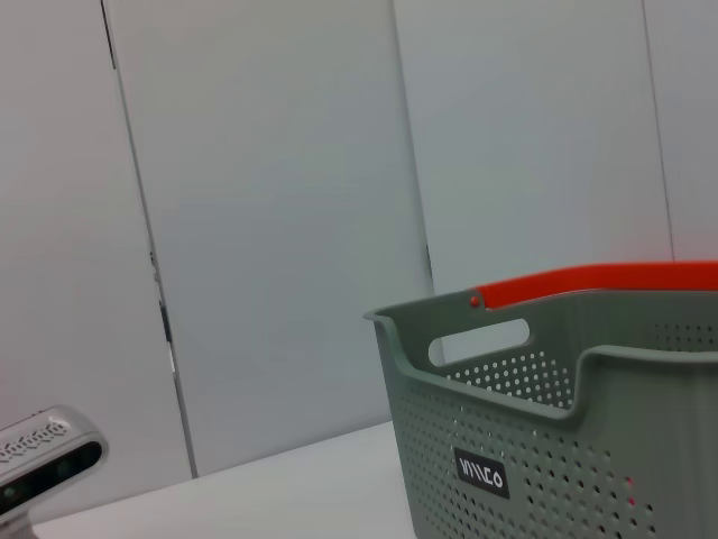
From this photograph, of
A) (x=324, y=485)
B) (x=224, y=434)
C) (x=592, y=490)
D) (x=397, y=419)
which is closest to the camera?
(x=592, y=490)

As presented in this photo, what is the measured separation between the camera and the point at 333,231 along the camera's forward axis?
902 mm

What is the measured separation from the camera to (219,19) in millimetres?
845

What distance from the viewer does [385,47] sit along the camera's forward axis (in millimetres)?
928

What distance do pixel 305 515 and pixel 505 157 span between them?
17.38 inches

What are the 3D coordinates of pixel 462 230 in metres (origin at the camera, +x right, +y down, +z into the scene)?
(0.125, -0.054, 0.873)

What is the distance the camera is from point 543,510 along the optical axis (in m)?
0.382

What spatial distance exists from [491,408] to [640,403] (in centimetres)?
11.3

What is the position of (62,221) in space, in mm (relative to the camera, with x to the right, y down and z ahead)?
(-348, -58, 786)

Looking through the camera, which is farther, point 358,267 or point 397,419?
point 358,267

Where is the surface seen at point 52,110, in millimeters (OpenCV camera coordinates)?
(-357, -184, 782)

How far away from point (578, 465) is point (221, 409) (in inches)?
22.76

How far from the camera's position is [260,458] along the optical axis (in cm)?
86.0

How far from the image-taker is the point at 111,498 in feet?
2.621

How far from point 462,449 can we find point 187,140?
1.810ft

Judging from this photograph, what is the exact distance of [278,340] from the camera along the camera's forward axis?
2.866 feet

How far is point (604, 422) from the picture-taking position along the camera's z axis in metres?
0.325

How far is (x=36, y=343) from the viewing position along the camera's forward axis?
30.54 inches

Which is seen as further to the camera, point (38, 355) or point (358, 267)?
point (358, 267)

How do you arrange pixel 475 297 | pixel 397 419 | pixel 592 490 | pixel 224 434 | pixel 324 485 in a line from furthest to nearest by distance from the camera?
pixel 224 434
pixel 324 485
pixel 475 297
pixel 397 419
pixel 592 490

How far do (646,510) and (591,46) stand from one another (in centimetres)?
45.9

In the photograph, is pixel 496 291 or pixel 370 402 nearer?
pixel 496 291

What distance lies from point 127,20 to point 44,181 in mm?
212
